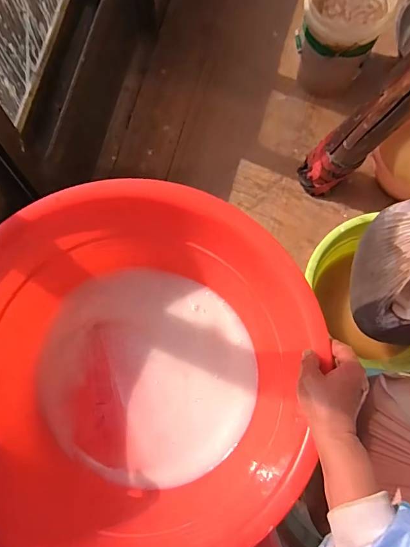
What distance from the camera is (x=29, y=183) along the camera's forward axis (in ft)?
3.211

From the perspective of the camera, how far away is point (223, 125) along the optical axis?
5.046ft

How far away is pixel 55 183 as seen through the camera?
1.089 meters

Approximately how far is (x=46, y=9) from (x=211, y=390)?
1.015 m

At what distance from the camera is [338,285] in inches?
48.38

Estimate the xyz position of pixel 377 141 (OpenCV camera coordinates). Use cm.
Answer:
(45.6, -32.3, 118.7)

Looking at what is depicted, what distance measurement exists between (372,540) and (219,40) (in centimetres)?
179.4

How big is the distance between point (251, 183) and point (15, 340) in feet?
3.679

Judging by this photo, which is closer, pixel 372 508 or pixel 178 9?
pixel 372 508

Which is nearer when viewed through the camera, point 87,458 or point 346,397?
point 346,397

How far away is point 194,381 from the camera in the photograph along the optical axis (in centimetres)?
56.7

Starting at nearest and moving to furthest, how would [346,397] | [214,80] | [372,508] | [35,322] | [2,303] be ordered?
[372,508]
[346,397]
[2,303]
[35,322]
[214,80]

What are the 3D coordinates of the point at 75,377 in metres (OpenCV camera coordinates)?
(-0.207, 0.170, 0.567)

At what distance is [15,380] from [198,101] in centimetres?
135.8

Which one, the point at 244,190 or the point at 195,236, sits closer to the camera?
the point at 195,236

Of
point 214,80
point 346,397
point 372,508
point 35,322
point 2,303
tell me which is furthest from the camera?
point 214,80

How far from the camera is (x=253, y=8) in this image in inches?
69.89

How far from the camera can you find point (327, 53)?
1.475 meters

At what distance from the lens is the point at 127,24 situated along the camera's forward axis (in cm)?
155.5

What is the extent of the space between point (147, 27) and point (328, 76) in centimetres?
66.9

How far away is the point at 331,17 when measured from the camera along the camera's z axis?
1.429 metres

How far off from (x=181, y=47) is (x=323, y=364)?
5.166 ft

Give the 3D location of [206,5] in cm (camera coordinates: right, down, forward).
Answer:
(-1.1, -97.0, 175.2)
